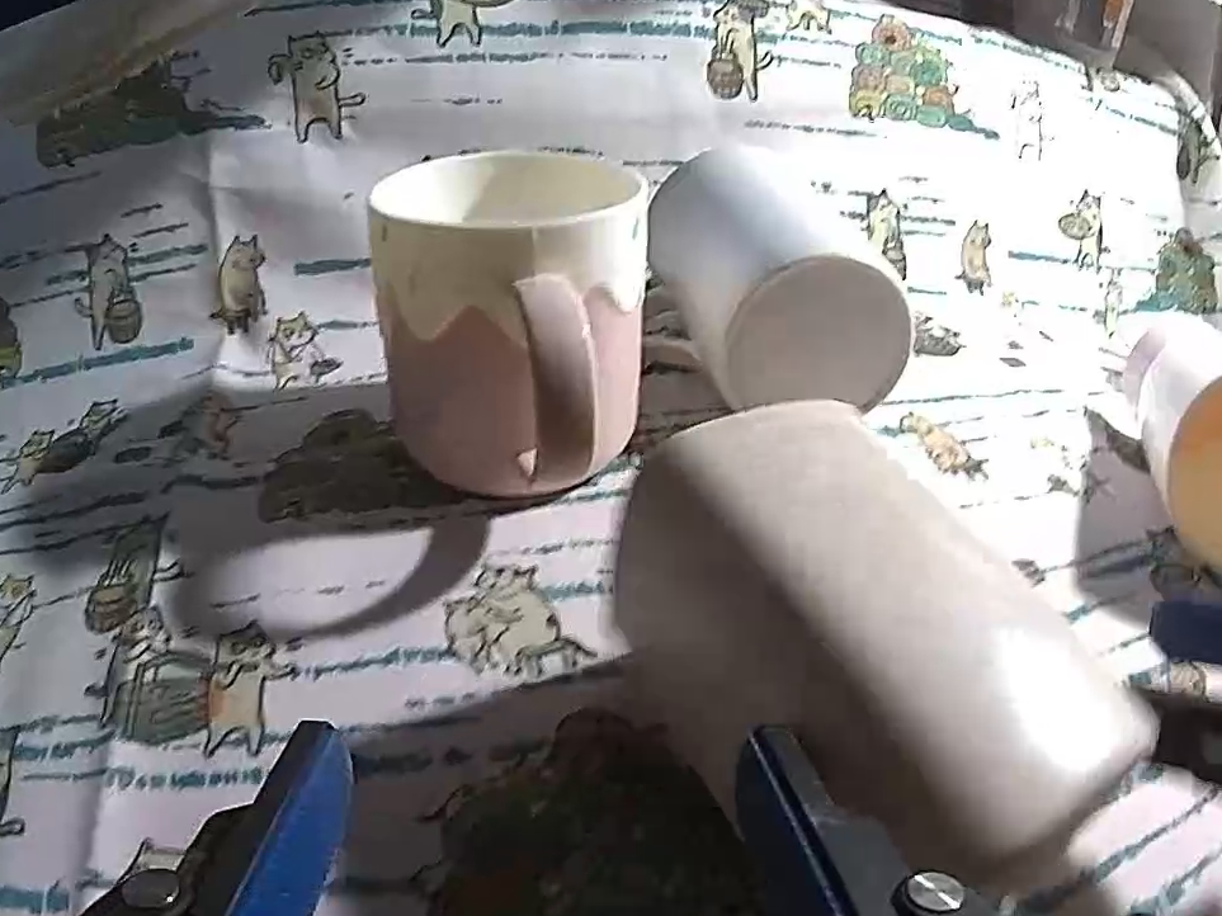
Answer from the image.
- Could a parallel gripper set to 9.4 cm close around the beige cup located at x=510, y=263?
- Yes.
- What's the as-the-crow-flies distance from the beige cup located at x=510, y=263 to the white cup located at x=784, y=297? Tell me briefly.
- ~9.4 cm
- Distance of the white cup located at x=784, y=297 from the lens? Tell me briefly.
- Around 22.8 cm.
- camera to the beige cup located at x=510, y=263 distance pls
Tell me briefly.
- About 18.6 cm from the camera.
